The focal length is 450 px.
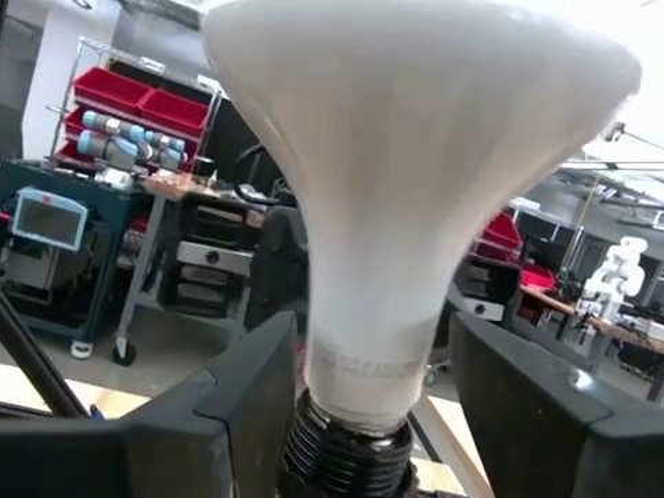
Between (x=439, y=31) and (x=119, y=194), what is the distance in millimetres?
2251

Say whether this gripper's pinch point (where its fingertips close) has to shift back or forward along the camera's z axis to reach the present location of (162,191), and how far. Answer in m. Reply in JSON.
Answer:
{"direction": "forward", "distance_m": 2.021}

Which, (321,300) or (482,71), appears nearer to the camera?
(482,71)

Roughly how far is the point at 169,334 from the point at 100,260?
0.66 metres

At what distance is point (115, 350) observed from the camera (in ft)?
7.21

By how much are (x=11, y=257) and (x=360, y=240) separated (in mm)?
2520

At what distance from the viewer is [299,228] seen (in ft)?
0.70

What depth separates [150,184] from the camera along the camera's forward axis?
84.34 inches

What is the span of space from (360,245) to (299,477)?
0.06 meters

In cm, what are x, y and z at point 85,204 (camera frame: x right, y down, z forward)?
(-114.9, -20.9, 206.6)

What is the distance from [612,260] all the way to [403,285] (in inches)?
133.30

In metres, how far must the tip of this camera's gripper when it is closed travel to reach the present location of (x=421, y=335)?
0.01

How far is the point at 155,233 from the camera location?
7.280 ft

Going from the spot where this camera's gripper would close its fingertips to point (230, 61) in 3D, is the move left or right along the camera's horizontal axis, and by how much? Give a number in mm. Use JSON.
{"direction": "left", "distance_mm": 31}

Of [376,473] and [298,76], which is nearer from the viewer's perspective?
[298,76]

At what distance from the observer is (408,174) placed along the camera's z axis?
3.56 inches

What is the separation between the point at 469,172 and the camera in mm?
90

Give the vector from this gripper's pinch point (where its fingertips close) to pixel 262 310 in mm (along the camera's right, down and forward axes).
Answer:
(-44, 10, 100)

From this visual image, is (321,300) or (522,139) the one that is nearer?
(522,139)

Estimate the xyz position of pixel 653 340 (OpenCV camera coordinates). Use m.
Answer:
(2.174, 0.622, 2.972)

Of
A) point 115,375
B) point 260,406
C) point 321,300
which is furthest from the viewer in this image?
point 115,375

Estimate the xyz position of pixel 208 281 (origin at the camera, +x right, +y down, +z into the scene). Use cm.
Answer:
(-6.3, 1.7, 22.7)

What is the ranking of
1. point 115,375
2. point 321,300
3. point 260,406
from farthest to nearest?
point 115,375 > point 321,300 > point 260,406

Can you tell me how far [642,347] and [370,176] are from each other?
3973 millimetres

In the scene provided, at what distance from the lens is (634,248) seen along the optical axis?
2884 mm

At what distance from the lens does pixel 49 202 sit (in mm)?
1997

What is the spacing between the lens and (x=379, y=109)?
8.4cm
